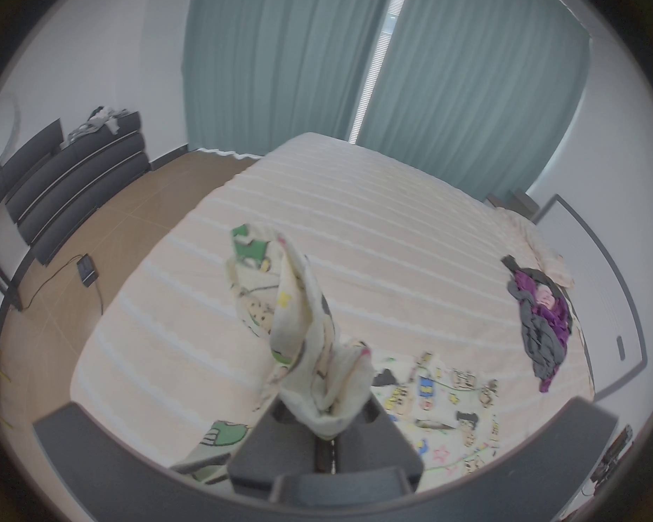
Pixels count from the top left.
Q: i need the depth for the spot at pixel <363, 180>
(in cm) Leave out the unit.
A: 66.2
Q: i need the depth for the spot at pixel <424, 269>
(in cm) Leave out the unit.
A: 41.7
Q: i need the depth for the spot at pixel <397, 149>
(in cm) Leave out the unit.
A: 125.8
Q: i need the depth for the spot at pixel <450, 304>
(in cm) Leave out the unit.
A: 36.5
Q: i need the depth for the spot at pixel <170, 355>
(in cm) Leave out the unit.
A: 18.7
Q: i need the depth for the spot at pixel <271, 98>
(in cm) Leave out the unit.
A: 110.4
